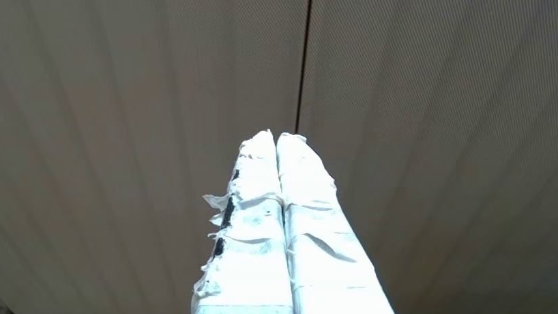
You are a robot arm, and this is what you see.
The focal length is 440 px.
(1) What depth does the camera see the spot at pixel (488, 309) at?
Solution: Approximately 0.656 m.
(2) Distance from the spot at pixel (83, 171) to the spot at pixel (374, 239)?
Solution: Approximately 0.323 m.
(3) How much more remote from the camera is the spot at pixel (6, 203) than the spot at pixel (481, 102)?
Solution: Approximately 0.091 m.
